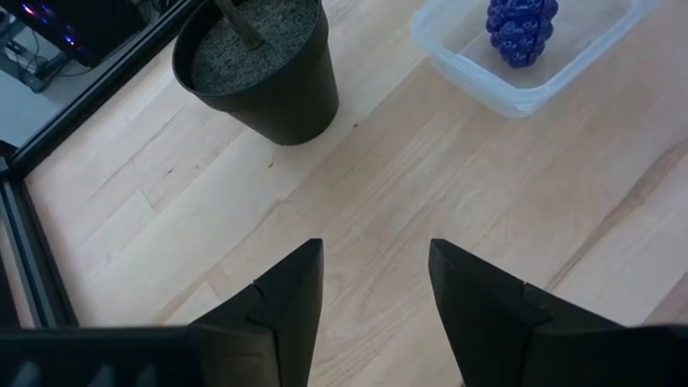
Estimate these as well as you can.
<question>How far do I shift left or right to line up with the dark purple bumpy toy fruit at (519,17) in centimetres? Just the number. Positive means right.</question>
<answer>11.5</answer>
<question>Looking at this wrist-camera photo, should the end effector go up or down to be pointed right at the dark purple bumpy toy fruit at (519,17)?</question>
<answer>up</answer>
<question>Let me know the depth of the dark purple bumpy toy fruit at (519,17). In centimetres, please. Just the number.</question>
<answer>25.0</answer>
